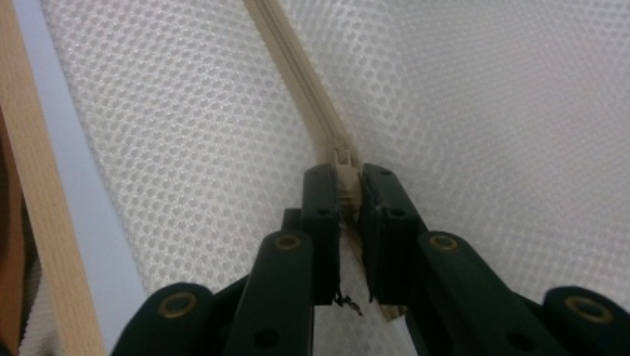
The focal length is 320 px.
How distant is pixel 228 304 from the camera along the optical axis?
6.3 cm

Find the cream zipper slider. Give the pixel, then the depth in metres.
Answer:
(343, 174), 0.097 metres

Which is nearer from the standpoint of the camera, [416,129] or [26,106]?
[416,129]

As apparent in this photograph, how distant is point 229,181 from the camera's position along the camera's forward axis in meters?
0.106

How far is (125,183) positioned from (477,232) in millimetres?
114

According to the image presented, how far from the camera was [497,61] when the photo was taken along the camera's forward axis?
0.146 m

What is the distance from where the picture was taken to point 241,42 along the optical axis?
0.121 metres

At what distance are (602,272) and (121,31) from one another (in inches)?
7.42

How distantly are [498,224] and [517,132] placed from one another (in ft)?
0.157

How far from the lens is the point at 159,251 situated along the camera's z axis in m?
0.100

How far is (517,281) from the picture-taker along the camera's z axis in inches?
3.95

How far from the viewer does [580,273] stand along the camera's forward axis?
10.5 cm

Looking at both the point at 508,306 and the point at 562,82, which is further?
the point at 562,82

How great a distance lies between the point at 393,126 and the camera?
0.111 m

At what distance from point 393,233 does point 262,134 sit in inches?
2.33

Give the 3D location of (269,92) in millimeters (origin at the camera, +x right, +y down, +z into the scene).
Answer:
(-16, -30, 116)

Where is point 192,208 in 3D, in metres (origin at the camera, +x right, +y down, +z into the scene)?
(-0.039, 0.010, 0.102)

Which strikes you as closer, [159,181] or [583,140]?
[159,181]
